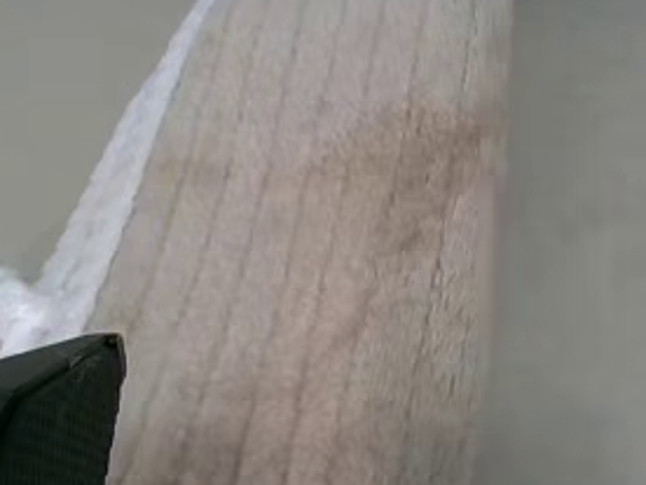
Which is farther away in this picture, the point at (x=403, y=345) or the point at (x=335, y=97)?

the point at (x=335, y=97)

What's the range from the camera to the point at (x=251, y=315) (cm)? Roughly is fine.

18 centimetres

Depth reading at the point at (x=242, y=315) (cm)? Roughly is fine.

18 centimetres

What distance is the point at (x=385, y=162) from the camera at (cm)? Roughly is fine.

20 centimetres

